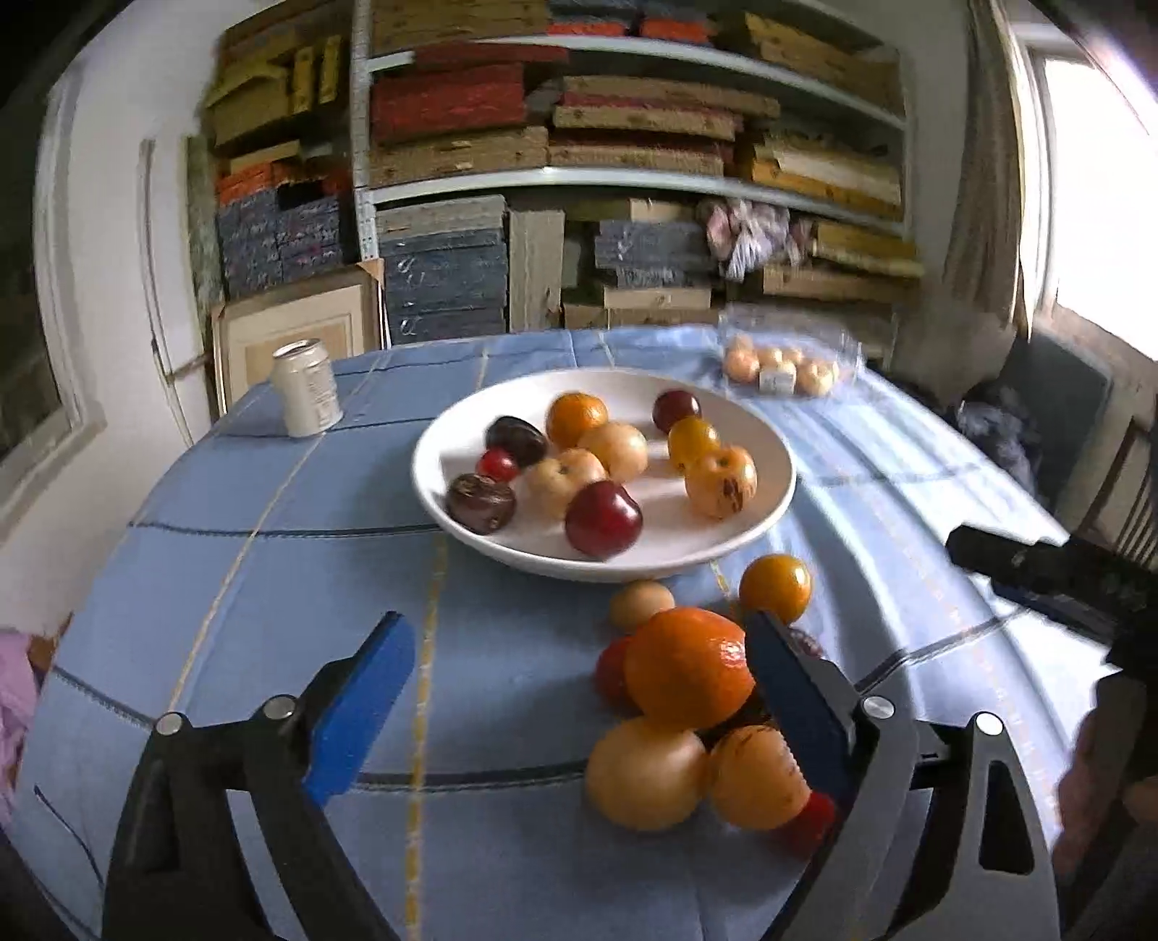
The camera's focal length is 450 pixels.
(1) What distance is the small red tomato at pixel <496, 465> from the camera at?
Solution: About 0.283 meters.
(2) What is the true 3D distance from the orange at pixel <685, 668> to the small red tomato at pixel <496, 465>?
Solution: About 0.191 meters.
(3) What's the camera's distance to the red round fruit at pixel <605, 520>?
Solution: About 0.219 meters.
